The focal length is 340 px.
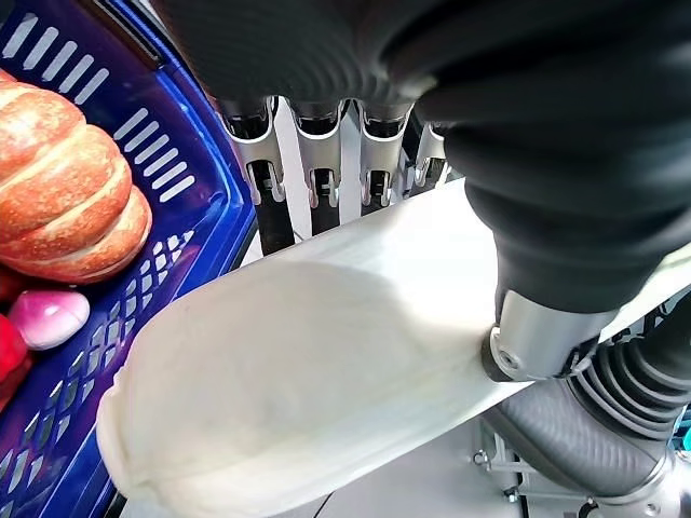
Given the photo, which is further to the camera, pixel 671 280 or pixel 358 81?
pixel 671 280

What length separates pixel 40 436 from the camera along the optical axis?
249 millimetres

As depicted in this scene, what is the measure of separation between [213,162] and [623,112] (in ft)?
1.287

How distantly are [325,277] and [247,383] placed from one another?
0.151 ft

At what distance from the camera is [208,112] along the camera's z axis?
13.90 inches

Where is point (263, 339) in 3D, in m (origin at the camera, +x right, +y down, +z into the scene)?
(-0.032, 0.022, 0.120)

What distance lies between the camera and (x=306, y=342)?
0.390ft

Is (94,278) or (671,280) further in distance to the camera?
(94,278)

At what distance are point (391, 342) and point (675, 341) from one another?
0.410 feet

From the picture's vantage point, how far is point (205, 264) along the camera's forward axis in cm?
32.4

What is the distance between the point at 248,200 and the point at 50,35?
0.217 meters

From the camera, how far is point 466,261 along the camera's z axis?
0.128m

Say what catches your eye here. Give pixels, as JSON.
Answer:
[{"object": "small pink onion", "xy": [43, 317]}]

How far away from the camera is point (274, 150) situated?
0.126 meters

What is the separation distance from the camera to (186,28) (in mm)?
61

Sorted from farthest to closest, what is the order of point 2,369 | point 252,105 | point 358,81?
point 2,369 > point 252,105 > point 358,81

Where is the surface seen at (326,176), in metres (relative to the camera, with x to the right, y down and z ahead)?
(-0.011, -0.044, 0.145)

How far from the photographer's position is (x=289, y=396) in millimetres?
112
